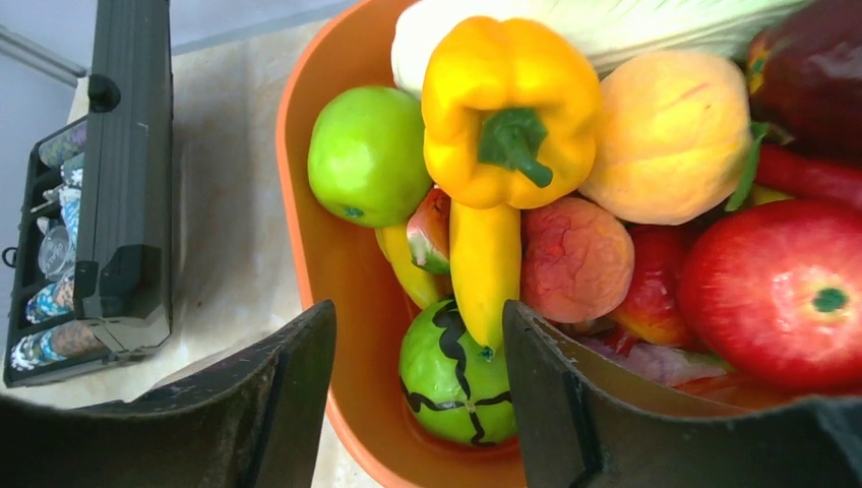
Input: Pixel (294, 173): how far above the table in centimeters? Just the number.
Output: 16.8
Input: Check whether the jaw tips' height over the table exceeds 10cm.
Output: yes
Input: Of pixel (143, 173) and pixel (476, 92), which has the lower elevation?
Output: pixel (143, 173)
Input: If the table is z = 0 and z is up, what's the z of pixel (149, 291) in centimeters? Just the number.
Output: 15.1
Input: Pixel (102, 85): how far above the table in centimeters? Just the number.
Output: 18.5
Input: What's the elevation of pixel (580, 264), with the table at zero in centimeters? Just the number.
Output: 15.0
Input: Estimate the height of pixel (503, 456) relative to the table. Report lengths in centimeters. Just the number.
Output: 12.5
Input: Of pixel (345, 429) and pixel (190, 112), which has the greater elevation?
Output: pixel (345, 429)
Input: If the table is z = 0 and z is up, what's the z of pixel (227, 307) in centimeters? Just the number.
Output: 0.0
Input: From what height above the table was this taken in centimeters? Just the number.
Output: 35.6
